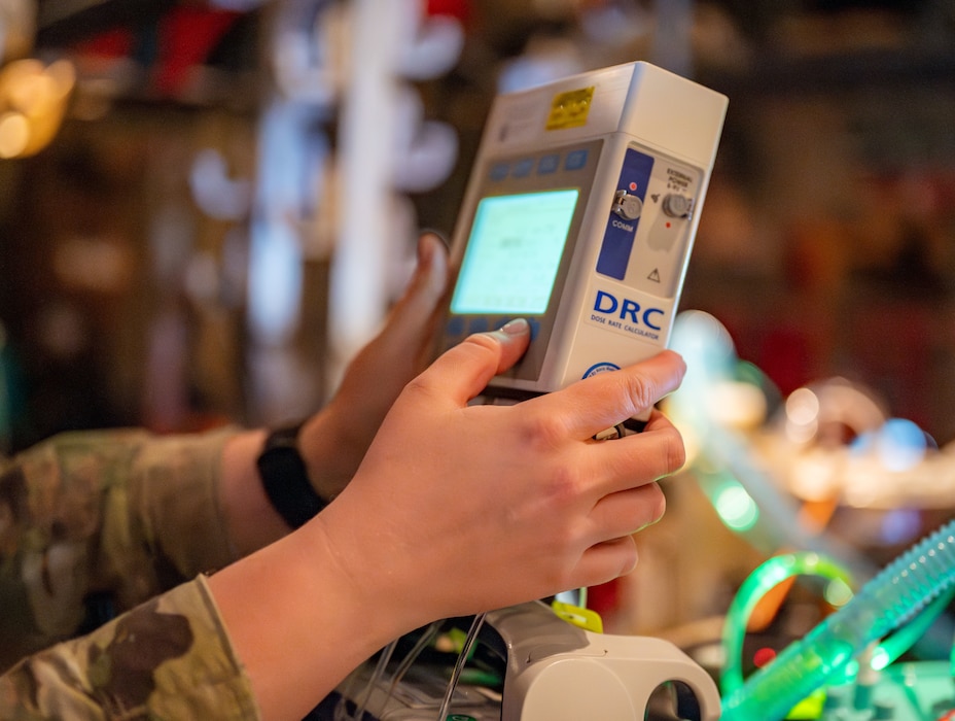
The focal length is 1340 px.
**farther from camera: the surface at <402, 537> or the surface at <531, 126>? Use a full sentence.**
Of the two, the surface at <402, 537> and the surface at <531, 126>, the farther is the surface at <531, 126>.

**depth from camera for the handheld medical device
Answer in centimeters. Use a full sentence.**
In this image, the depth of the handheld medical device is roughly 61.3 cm.

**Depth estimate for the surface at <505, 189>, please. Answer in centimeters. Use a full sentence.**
From the lens, the surface at <505, 189> is about 68.2 cm away.

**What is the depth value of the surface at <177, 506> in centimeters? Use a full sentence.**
Along the camera's viewing axis, the surface at <177, 506> is 80.0 cm out.

